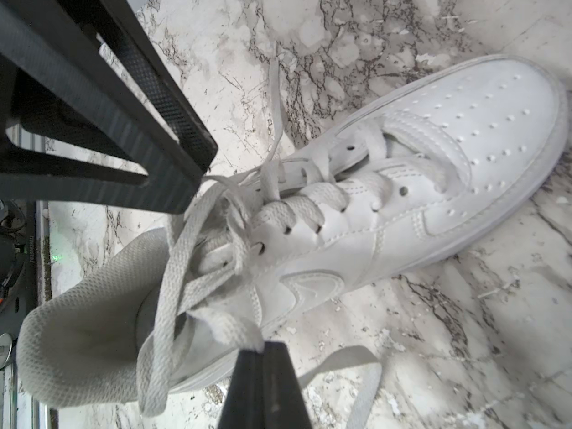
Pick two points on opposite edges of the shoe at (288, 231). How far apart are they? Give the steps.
True span ~ 26.7 cm
Edge pixels: (20, 377), (561, 85)
Span in the image = sqrt((561 - 20)**2 + (377 - 85)**2) = 615 px
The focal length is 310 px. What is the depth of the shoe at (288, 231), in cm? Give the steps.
Depth = focal length * true span / span in the image = 310 * 26.7 / 615 = 13.5 cm
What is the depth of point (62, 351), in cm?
14.4
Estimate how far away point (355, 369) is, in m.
0.177
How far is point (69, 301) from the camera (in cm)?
15.5
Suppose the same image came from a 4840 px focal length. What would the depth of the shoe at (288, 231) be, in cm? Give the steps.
Depth = focal length * true span / span in the image = 4840 * 26.7 / 615 = 210.1 cm
